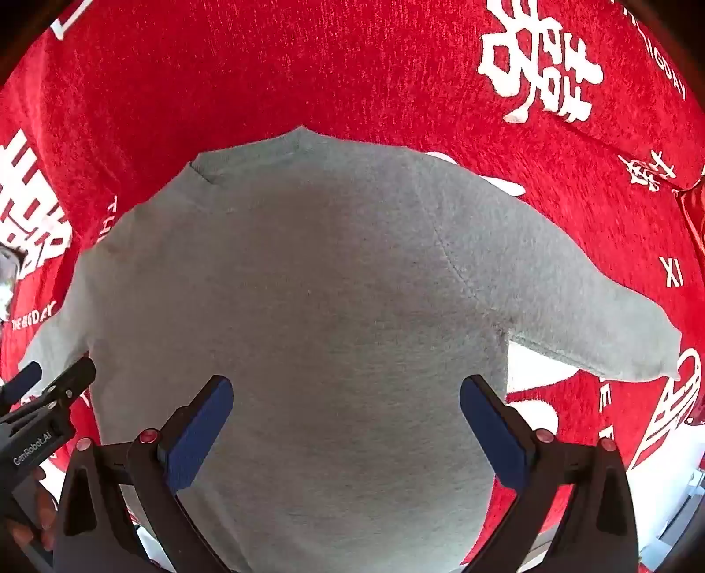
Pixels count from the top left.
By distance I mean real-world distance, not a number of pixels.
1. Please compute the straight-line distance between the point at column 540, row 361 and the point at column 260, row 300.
Approximately 24.2cm.
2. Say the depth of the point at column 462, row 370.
The depth is 18.3cm.
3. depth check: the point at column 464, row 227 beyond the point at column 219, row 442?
Yes
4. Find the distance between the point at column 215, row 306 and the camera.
It's roughly 20.6cm from the lens.
